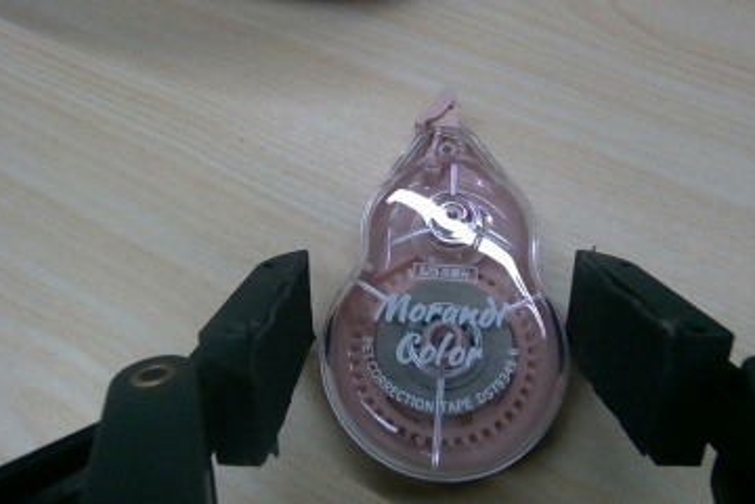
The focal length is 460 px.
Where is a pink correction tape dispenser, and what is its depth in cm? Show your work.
Position in the image: (443, 341)
Edge pixels: (406, 474), (506, 178)
Apparent size = √((506 - 406)² + (474 - 178)²) = 312 px
Actual size ≈ 6.2 cm
Depth = focal length · actual size / apparent size = 460 · 6.2 / 312 = 9.1 cm
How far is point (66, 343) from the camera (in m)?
0.113
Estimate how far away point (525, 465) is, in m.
0.098
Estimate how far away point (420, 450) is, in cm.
8.0
